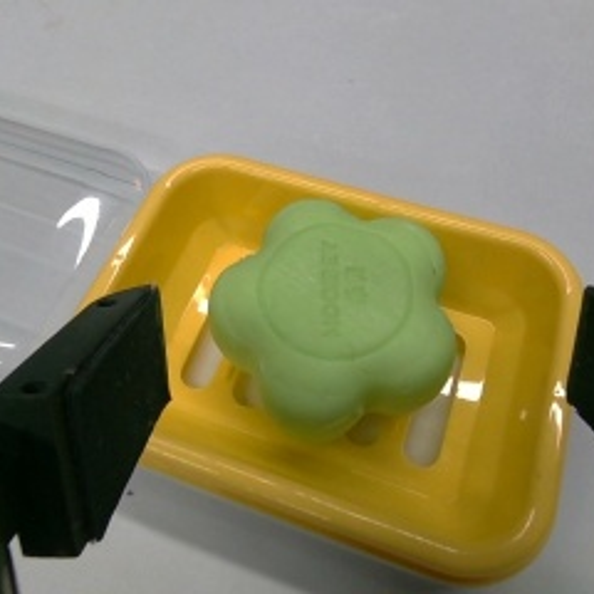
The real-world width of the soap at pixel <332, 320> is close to 5.9 centimetres.
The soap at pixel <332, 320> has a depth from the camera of 12.9 centimetres.
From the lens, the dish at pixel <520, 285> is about 15.7 centimetres away.
